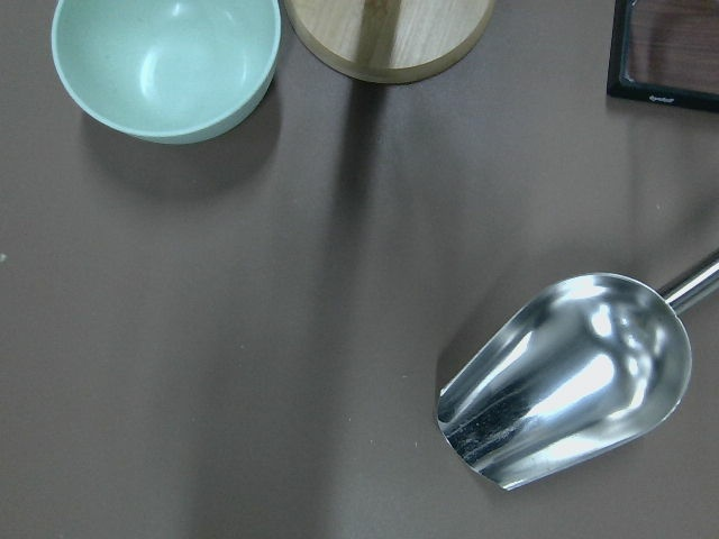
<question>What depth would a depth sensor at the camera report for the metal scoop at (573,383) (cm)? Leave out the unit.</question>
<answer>31.5</answer>
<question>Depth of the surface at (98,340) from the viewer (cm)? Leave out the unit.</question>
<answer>33.6</answer>
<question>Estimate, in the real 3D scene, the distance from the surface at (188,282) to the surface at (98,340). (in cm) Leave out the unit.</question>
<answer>6.8</answer>
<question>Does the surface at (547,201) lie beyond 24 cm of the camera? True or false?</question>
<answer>True.</answer>
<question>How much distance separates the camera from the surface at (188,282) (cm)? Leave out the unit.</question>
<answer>34.1</answer>
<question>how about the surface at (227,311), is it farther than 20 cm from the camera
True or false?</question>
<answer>True.</answer>
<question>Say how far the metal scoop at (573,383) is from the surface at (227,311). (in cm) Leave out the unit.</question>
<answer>22.1</answer>
